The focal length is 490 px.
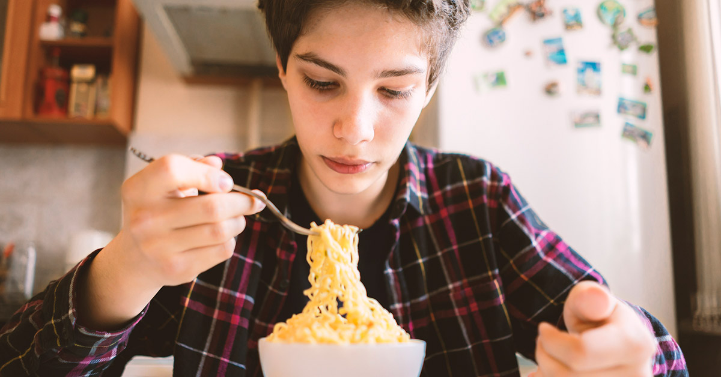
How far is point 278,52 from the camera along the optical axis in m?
0.89

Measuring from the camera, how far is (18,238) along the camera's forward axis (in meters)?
2.55

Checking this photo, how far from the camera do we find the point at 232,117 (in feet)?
8.92

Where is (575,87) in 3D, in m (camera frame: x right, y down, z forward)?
(0.73, -0.35, 1.69)

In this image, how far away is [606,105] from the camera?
5.50ft

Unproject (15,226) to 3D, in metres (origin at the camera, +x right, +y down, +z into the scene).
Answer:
(-1.80, 0.20, 2.57)

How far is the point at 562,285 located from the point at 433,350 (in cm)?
27

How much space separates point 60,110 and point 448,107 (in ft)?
6.28

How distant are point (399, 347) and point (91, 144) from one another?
8.78 ft

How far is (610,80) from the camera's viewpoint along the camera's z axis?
1688 mm

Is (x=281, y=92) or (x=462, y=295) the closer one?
(x=462, y=295)

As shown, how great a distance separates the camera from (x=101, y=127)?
2.41m

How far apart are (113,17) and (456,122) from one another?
213cm

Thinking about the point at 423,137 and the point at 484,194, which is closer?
the point at 484,194

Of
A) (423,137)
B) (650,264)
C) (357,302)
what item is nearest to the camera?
(357,302)

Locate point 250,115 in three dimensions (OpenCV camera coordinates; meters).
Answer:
(-0.59, -0.39, 2.66)

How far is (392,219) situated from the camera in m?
0.97

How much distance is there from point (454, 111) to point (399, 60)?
3.30ft

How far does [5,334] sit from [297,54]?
63cm

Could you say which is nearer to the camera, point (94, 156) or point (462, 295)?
point (462, 295)

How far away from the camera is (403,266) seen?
1000 mm

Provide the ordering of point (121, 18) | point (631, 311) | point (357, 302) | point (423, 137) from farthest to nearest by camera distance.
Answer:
point (121, 18)
point (423, 137)
point (357, 302)
point (631, 311)

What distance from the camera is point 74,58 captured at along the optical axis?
2.62 metres
